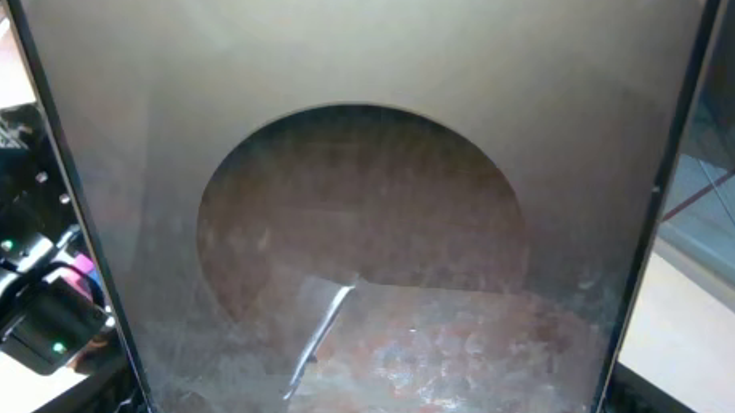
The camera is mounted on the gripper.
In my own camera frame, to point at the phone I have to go up.
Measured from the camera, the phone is 3.1 in away.
